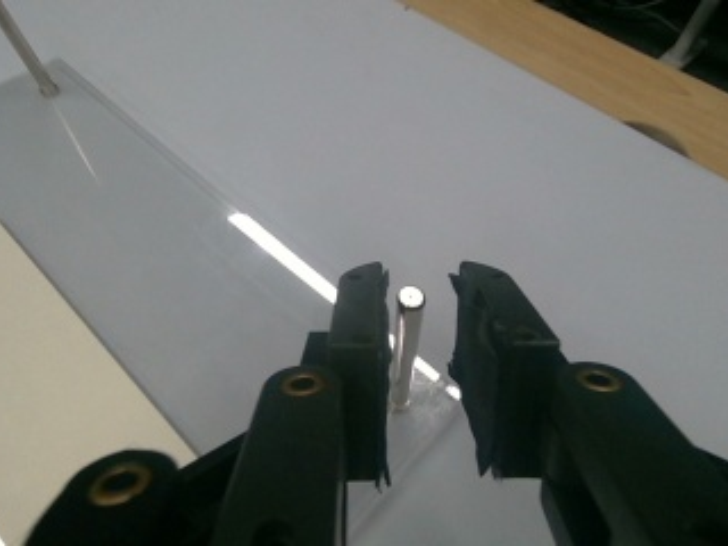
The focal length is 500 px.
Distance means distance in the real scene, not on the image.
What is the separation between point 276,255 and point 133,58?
0.15m

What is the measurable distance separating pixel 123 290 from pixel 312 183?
84mm

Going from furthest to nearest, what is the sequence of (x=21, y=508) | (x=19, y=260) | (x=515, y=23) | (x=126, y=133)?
(x=515, y=23)
(x=126, y=133)
(x=19, y=260)
(x=21, y=508)

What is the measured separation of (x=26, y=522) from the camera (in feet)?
0.46

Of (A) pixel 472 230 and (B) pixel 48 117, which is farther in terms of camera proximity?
(B) pixel 48 117

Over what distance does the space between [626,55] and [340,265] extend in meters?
0.25

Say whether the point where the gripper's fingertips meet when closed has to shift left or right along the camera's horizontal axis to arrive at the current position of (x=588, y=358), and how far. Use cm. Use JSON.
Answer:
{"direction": "right", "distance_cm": 6.7}

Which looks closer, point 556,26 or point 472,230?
point 472,230

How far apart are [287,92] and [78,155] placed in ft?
0.32

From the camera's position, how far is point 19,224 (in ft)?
0.64

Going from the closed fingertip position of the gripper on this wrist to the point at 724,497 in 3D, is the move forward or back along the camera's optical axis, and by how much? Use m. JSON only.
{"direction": "back", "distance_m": 0.063}

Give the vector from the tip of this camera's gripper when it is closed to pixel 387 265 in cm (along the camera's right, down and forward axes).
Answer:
(-0.3, -0.9, 7.8)

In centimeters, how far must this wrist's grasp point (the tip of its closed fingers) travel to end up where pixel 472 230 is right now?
9.7

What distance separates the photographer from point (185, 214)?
0.656 ft

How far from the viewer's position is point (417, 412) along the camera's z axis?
6.28 inches

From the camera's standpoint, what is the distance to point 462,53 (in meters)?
0.27

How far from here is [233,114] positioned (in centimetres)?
23.3

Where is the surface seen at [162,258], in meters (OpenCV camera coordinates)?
(-0.076, -0.006, 0.189)

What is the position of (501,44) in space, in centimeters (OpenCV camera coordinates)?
(8.7, -14.3, 30.6)

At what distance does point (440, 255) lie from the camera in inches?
7.62

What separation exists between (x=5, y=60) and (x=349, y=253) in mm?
204

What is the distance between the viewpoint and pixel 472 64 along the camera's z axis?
261 millimetres

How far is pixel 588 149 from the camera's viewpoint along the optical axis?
22.9 centimetres

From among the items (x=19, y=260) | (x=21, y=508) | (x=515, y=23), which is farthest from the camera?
(x=515, y=23)

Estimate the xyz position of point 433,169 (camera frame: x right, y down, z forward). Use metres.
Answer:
(0.031, -0.046, 0.219)

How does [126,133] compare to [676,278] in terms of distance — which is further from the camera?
[126,133]
